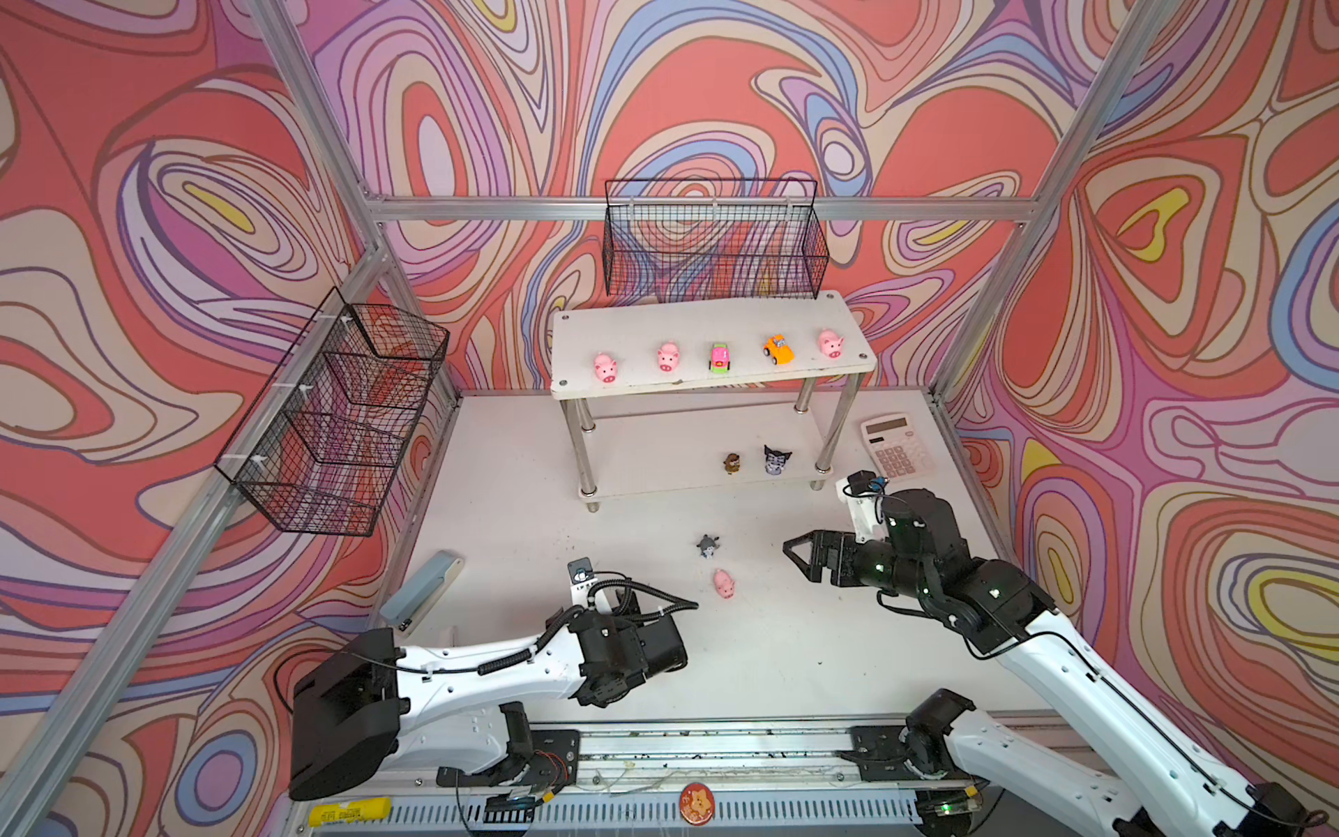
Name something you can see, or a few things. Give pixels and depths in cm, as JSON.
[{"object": "dark purple figure toy", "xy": [775, 460], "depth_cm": 95.9}, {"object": "pink green toy car", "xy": [719, 363], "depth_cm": 74.9}, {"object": "orange toy car", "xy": [775, 349], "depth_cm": 77.7}, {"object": "pink white calculator", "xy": [895, 446], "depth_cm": 110.4}, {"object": "grey stapler", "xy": [418, 596], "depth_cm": 85.6}]
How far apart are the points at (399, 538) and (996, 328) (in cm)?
130.2
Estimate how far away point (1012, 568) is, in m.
0.515
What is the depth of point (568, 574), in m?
0.694
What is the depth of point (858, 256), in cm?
102.2
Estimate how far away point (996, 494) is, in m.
1.074
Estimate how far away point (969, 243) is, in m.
0.993
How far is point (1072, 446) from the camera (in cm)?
85.1
